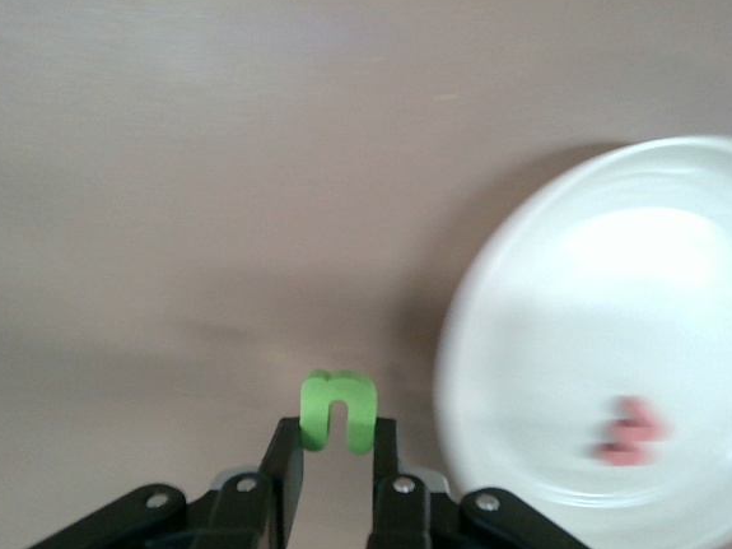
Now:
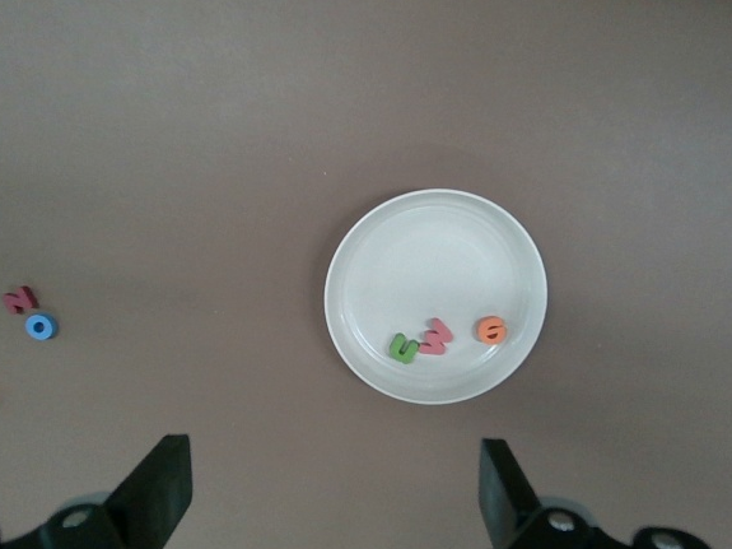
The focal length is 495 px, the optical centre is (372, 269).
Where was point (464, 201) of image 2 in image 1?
[728, 171]
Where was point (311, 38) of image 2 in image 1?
out of view
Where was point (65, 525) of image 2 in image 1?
on the gripper
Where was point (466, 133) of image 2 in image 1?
[724, 36]
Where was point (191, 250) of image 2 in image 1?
[134, 255]
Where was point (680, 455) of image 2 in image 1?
out of view
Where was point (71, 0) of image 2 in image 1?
out of view
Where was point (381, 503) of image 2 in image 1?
out of view
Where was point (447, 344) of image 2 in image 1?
[644, 446]
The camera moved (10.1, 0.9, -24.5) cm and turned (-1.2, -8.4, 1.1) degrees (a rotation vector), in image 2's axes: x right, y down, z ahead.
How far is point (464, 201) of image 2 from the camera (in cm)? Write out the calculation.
Same point in image 1: (728, 171)
Lens distortion: small
Corrected for the turn = (728, 171) rotated by (1.2, 8.4, -1.1) degrees = (852, 138)
Parallax in x = 852 - 464 = 388 px
Pixels from centre = 852 - 372 = 480 px
Depth = (focal length · move right - pixels from centre · move ahead) / parallax = (495 · 10.1 - 480 · (-24.5)) / 388 = (4999.5 - (-11760)) / 388 = 16759.5 / 388 = 43.2 cm
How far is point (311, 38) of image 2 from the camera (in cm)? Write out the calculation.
Same point in image 1: out of view, so can't triangulate
Depth by eye ≈ 42.0 cm
